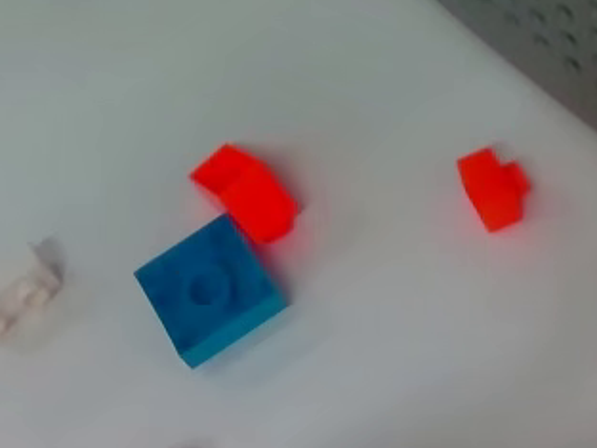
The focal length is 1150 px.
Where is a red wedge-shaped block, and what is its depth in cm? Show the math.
Location: (248, 191)
Endpoints: (230, 213), (274, 168)
Apparent size = √((274 - 230)² + (213 - 168)²) = 63 px
True size ≈ 1.8 cm
Depth = focal length × true size / apparent size = 1150 × 1.8 / 63 = 32.9 cm
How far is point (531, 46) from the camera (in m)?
0.297
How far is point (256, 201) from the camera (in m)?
0.325
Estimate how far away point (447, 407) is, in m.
0.288
